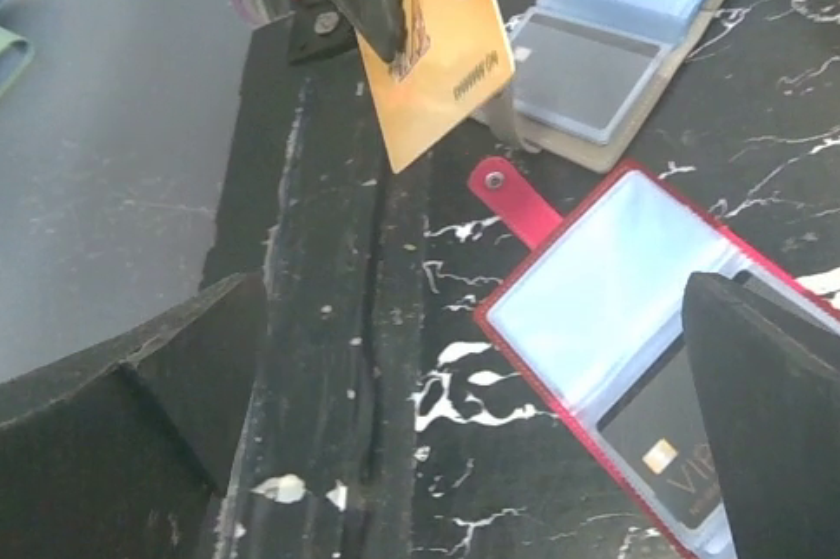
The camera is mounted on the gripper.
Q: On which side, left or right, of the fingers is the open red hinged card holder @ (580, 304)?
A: Right.
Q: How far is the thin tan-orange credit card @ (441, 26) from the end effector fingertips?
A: 69 mm.
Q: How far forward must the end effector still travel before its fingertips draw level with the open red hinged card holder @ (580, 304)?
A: 85 mm.
